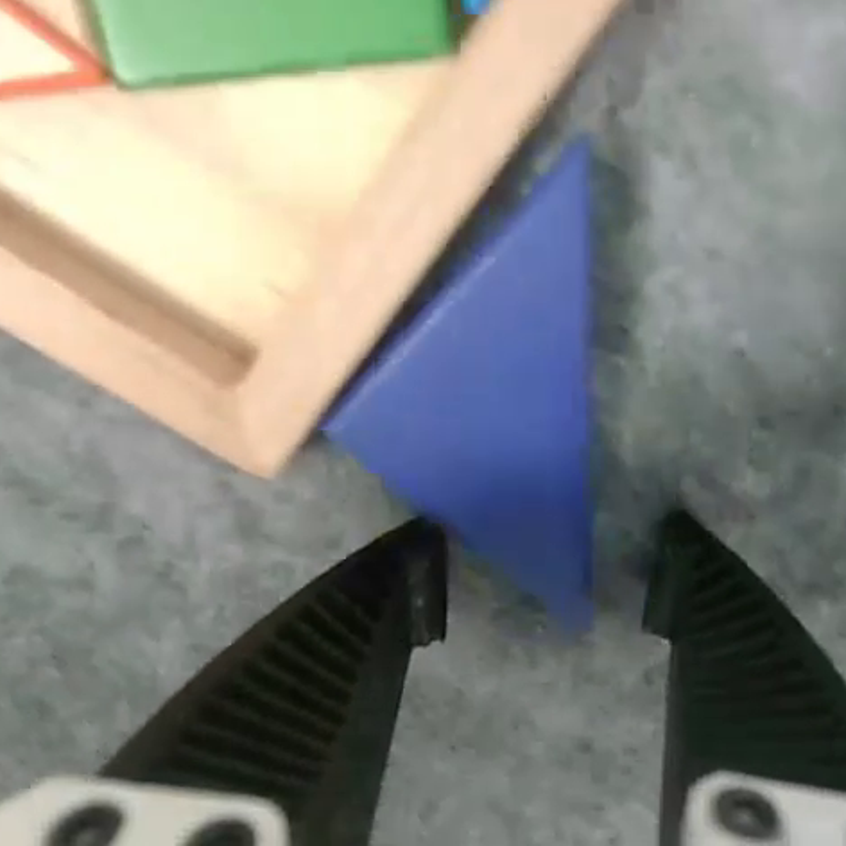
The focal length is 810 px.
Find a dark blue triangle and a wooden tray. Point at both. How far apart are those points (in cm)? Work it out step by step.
Dark blue triangle: pixel (499, 418), depth ≈ 10.3 cm
Wooden tray: pixel (402, 221), depth ≈ 9.2 cm
Difference in the image plane ≈ 2.5 cm
Depth difference = 10.3 - 9.2 = 1.1 cm
Distance = sqrt(difference in the image plane^2 + depth difference^2) = sqrt(2.5^2 + 1.1^2) = 2.7 cm
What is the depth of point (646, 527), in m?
0.12
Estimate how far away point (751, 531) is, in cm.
11.9
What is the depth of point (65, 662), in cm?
12.8
